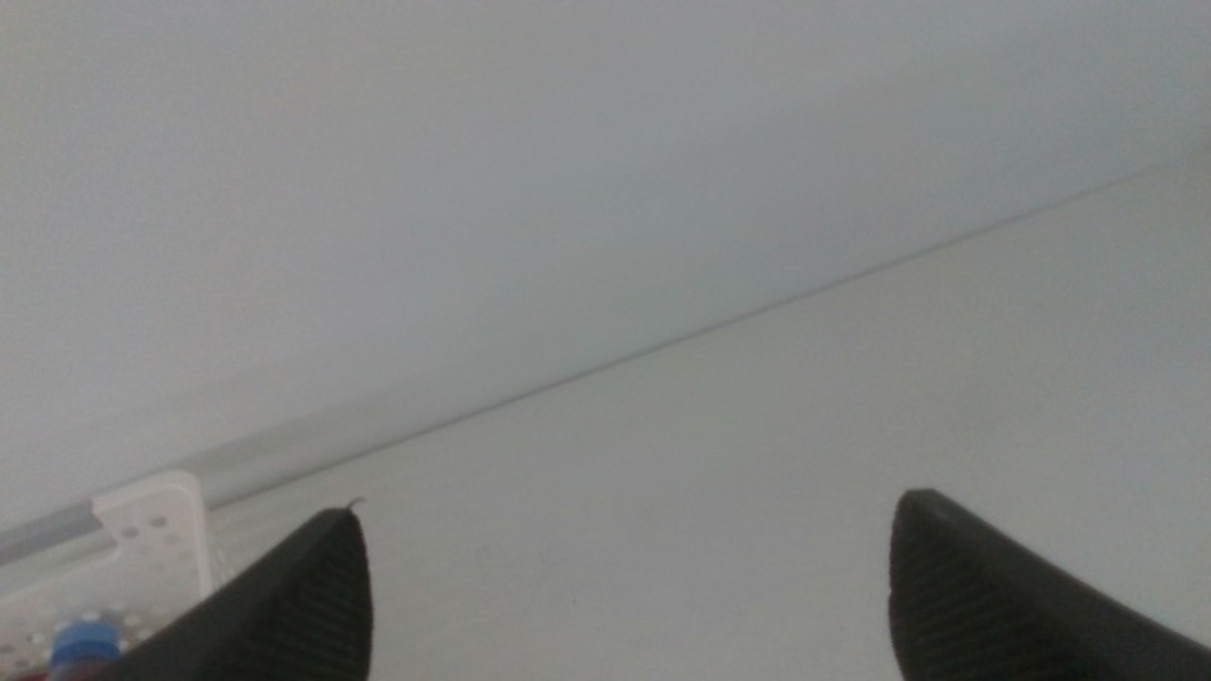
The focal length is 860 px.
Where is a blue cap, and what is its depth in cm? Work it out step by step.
Position in the image: (86, 642)
Endpoints: (53, 644), (118, 644)
Size in the image = 118 - 53 = 65 px
True size ≈ 3.4 cm
Depth = focal length * true size / size in the image = 860 * 3.4 / 65 = 45.0 cm
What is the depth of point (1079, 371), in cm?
61.3
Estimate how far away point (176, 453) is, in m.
0.587
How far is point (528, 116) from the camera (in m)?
0.515
